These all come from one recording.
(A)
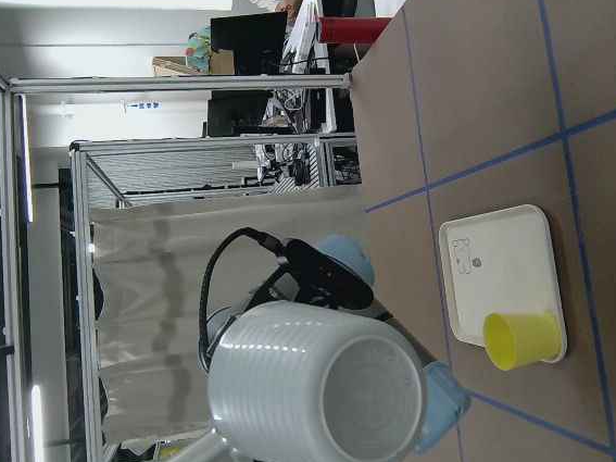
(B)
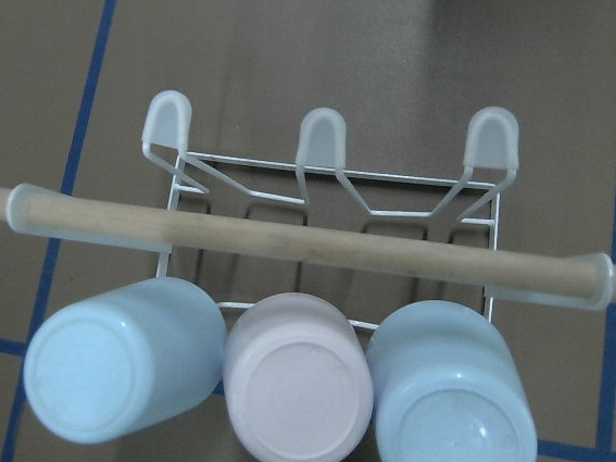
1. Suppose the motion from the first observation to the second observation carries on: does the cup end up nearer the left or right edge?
left
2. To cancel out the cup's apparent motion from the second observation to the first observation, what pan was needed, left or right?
right
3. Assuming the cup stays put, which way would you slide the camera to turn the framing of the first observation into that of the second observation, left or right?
right
